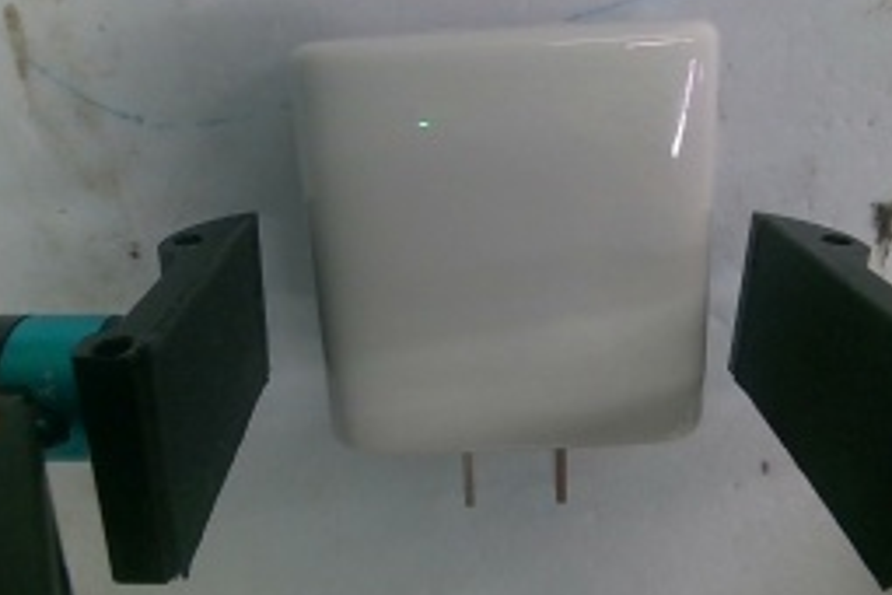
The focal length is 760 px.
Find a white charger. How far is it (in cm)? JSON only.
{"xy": [508, 145], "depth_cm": 8.4}
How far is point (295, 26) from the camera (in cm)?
10.3
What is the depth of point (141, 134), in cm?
10.8
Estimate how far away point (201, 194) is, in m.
0.110
